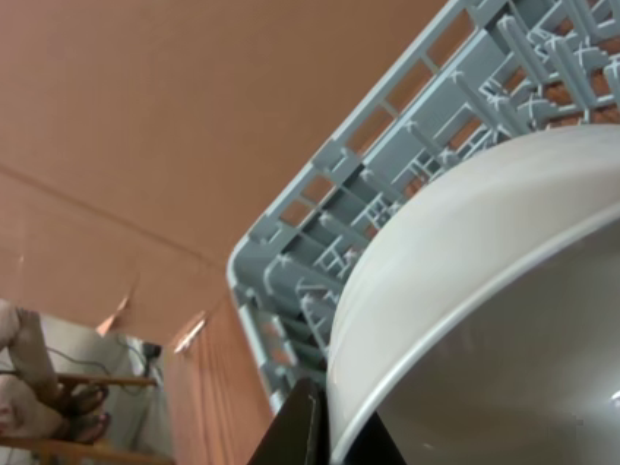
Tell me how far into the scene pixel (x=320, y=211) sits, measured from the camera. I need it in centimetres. 47 centimetres
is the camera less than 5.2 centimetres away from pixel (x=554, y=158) no
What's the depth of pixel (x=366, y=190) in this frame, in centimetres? 46 centimetres
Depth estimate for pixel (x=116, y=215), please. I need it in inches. 20 inches
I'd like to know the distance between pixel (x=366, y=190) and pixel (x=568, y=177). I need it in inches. 16 inches
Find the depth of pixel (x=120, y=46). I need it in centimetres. 41 centimetres
